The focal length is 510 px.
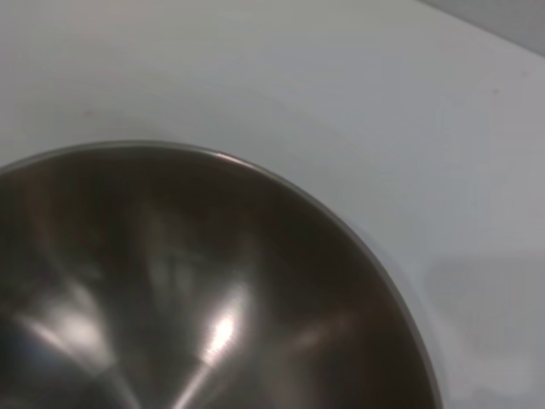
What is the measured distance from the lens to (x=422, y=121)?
326 millimetres

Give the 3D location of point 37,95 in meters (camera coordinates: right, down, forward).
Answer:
(-0.144, -0.066, 0.313)

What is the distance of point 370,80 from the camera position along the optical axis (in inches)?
13.24

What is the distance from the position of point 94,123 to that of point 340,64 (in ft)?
0.522

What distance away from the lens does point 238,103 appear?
1.054 feet

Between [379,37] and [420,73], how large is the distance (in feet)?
0.125

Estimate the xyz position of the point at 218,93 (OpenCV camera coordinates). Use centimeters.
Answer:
(-3.7, -7.0, 32.3)

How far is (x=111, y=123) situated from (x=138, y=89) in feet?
0.090

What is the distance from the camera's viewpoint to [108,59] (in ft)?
1.064

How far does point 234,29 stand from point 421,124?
0.446 feet

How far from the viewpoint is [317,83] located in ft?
1.090

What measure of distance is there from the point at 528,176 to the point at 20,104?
11.98 inches

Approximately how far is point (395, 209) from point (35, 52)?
240mm

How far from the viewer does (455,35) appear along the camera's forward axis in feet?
1.162

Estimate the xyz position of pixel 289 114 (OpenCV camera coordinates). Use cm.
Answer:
(0.7, -5.7, 32.1)

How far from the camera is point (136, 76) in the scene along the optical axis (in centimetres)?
32.2

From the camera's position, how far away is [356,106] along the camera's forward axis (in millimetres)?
328

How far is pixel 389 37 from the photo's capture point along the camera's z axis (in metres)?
0.350
